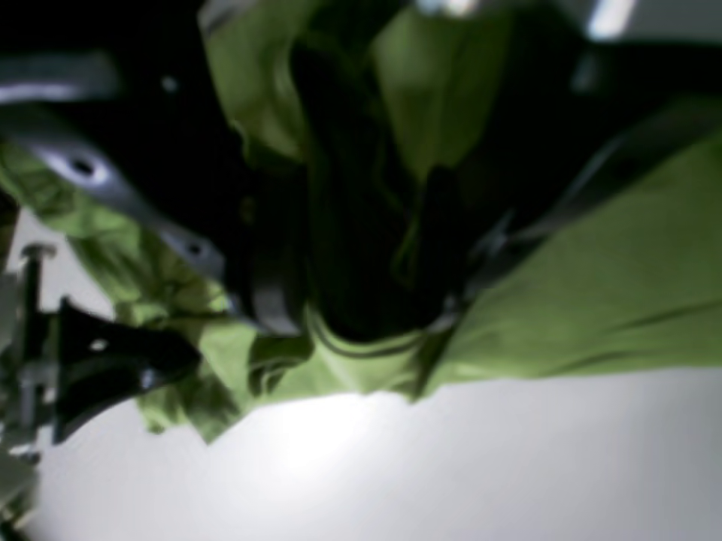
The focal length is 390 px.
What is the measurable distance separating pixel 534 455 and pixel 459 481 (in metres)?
0.04

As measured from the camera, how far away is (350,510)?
255 millimetres

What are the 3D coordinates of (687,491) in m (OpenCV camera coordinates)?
(0.120, 0.082, 0.151)

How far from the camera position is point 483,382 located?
0.589 ft

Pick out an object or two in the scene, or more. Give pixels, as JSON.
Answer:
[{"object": "cloth", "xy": [662, 285]}]

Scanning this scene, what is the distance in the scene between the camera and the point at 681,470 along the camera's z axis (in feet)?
0.49

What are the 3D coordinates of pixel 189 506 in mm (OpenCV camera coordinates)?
(-162, 221, 377)

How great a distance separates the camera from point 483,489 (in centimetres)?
19.7

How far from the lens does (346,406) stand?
0.23 metres

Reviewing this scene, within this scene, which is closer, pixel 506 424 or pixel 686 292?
pixel 686 292

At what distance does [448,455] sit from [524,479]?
0.04 m

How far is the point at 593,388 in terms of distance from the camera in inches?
6.17

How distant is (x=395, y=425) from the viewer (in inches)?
8.48

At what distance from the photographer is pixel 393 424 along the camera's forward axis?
216 mm

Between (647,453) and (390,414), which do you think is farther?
(390,414)

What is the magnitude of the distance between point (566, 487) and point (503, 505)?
0.111ft

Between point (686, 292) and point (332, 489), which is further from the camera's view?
point (332, 489)
